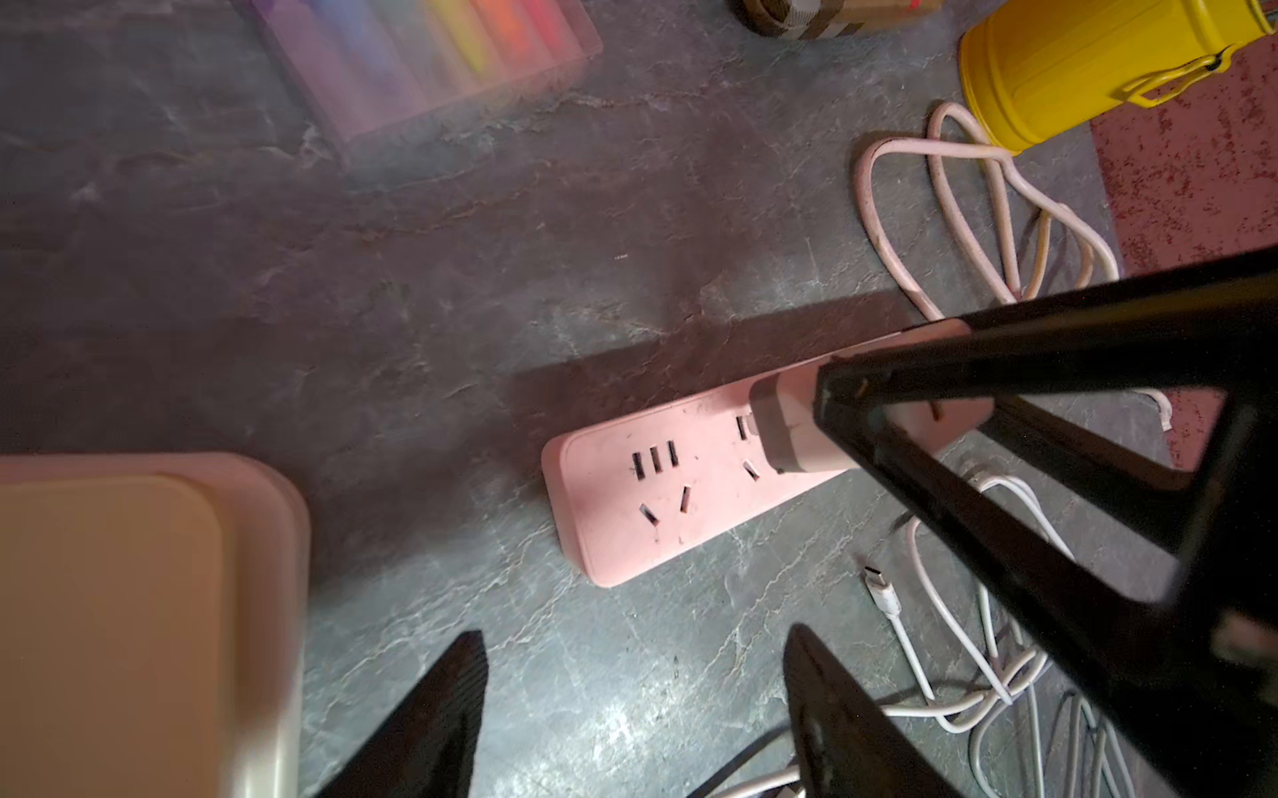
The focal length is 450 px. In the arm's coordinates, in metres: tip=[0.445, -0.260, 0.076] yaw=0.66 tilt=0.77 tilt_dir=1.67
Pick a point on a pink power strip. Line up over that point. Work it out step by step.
Pink power strip: at (659, 477)
Going straight down, the gripper lands at: (550, 586)
Gap right in the picture ≈ 0.025 m
Gap up in the picture ≈ 0.032 m
Picture right, in the arm's axes = (cos(yaw), sin(yaw)) = (cos(0.66), sin(0.66)) = (0.790, 0.613)
Picture up, in the arm's axes = (-sin(yaw), cos(yaw)) = (-0.613, 0.790)
Move = gap right × picture right + gap up × picture up = 0.025 × (0.790, 0.613) + 0.032 × (-0.613, 0.790) = (0.000, 0.041) m
New position = tip + move = (0.445, -0.260) + (0.000, 0.041) = (0.445, -0.219) m
Length of the move = √(0.000² + 0.041²) = 0.041 m
Lined up to begin with (within 0.02 m)? 0.041 ≥ 0.02, so no
